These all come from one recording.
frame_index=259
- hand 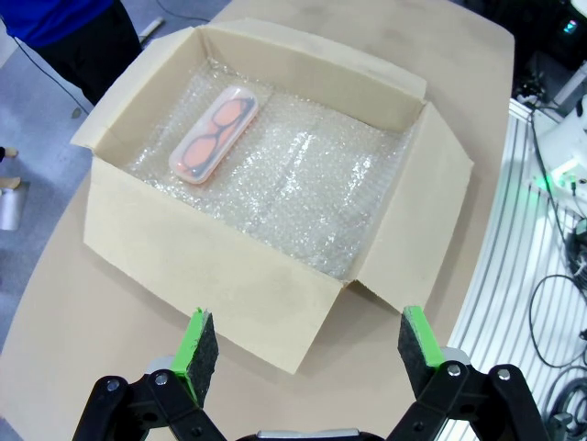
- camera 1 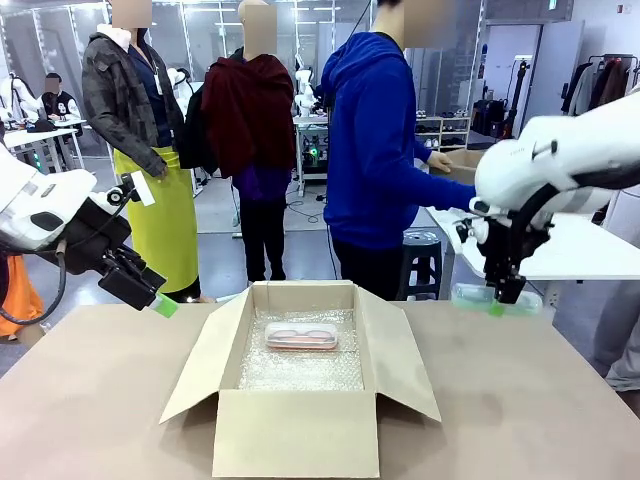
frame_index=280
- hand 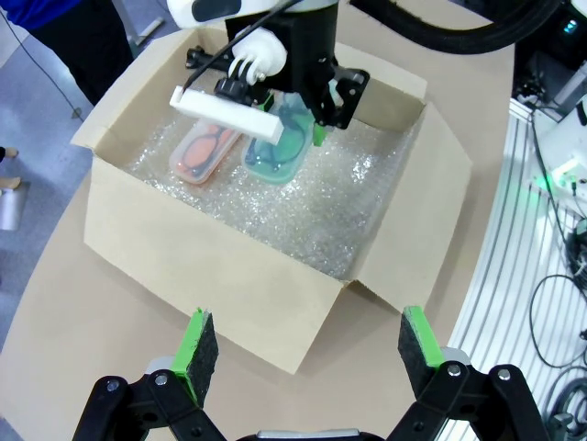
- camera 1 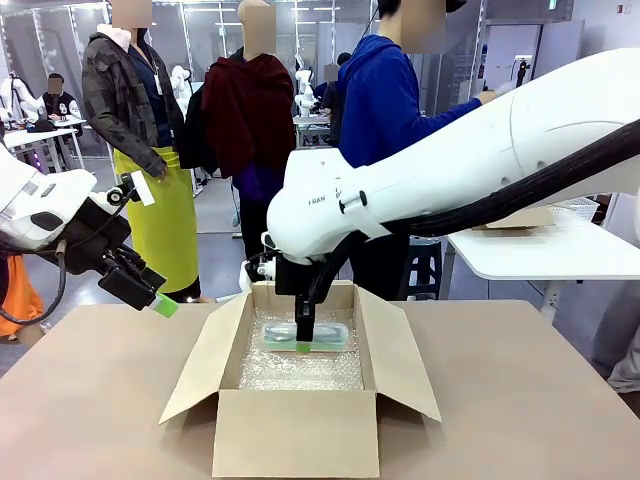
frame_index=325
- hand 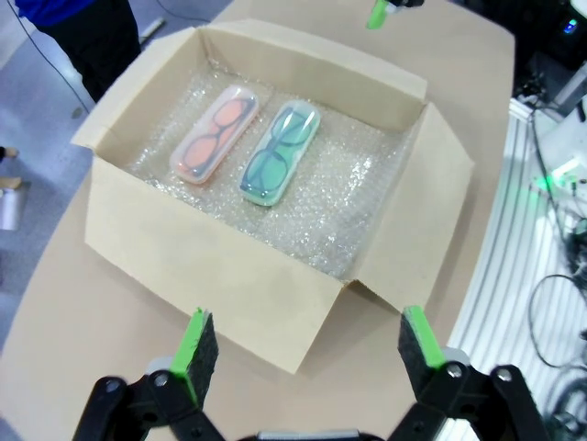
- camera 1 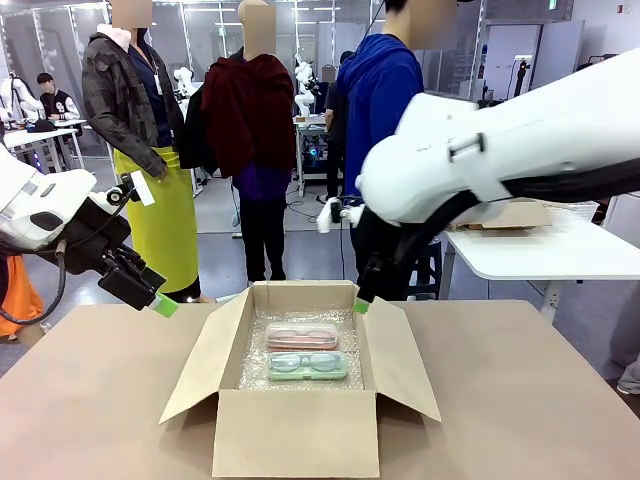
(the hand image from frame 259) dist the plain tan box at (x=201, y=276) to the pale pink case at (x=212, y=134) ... 8 inches.
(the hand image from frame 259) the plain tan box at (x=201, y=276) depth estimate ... 14 inches.
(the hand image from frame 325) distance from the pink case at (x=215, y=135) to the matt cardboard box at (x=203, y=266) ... 8 inches.
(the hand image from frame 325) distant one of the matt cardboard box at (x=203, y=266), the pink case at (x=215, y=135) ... The pink case.
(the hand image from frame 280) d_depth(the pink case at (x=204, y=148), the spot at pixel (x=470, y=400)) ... 14 inches.
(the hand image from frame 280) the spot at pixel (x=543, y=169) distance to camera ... 24 inches.
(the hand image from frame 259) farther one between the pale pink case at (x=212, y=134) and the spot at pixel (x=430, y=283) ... The pale pink case at (x=212, y=134).
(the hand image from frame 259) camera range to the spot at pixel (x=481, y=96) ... 20 inches.
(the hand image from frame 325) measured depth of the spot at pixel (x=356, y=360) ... 15 inches.
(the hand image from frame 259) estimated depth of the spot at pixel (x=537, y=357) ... 20 inches.
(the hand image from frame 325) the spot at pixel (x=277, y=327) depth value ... 14 inches.
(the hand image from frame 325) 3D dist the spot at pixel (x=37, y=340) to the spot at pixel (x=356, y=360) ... 19 inches.
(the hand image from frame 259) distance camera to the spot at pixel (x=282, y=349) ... 14 inches.
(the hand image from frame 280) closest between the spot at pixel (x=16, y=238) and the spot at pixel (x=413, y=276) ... The spot at pixel (x=413, y=276).
